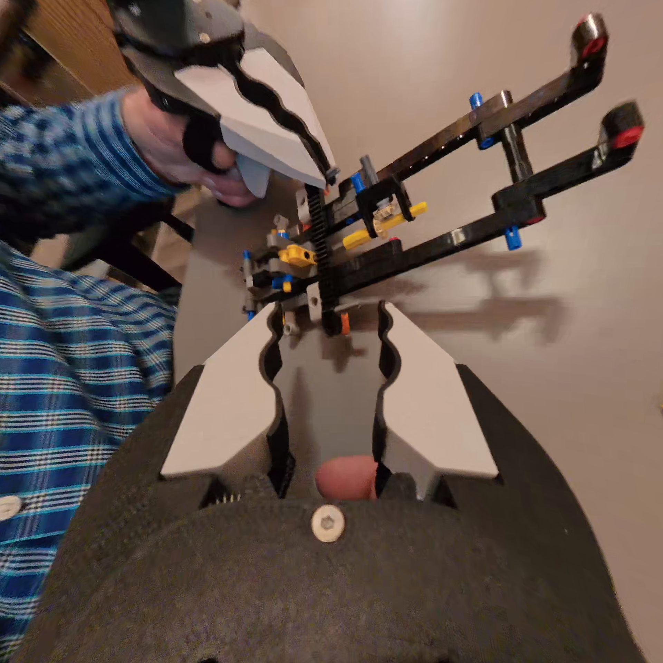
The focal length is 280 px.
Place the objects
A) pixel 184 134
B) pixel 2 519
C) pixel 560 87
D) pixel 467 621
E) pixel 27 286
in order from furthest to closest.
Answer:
pixel 27 286
pixel 184 134
pixel 2 519
pixel 560 87
pixel 467 621

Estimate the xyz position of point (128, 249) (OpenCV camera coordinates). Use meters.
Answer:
(-0.314, -0.127, 0.431)

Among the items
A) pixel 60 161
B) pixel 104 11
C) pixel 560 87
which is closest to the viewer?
pixel 560 87

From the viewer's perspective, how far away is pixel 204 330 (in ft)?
0.782

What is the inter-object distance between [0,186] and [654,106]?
19.67 inches

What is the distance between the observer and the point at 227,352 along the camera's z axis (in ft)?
0.317

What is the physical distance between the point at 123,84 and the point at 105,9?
0.100m

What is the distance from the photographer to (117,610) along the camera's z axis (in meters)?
0.040

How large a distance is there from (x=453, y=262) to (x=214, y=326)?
0.620ft

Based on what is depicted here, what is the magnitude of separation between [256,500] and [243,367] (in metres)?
0.045

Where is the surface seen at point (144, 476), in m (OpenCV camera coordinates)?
(-0.040, 0.031, 0.060)

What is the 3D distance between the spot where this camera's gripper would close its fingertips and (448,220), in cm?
9.1

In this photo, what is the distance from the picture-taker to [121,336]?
216 millimetres

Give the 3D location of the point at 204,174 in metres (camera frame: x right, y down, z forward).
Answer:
(-0.106, -0.131, 0.231)

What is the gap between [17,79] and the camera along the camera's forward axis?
5.663ft

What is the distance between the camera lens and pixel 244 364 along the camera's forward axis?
0.299 feet

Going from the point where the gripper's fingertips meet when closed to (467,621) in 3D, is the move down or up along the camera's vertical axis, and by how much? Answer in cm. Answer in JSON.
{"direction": "down", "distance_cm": 5.6}

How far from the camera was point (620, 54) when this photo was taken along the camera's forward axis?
0.158 metres

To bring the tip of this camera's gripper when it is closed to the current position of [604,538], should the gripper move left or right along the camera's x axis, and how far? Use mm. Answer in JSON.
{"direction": "right", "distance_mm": 97}

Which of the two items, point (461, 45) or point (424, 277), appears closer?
point (424, 277)

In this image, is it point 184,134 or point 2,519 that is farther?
point 184,134

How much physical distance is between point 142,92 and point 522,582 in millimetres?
340

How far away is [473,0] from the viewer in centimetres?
22.8

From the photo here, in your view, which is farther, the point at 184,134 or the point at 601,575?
the point at 184,134

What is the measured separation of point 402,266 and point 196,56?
0.179 m

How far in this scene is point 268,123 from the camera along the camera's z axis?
15.4 centimetres

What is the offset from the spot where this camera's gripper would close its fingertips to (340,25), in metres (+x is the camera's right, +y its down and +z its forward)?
(0.010, -0.329, 0.160)
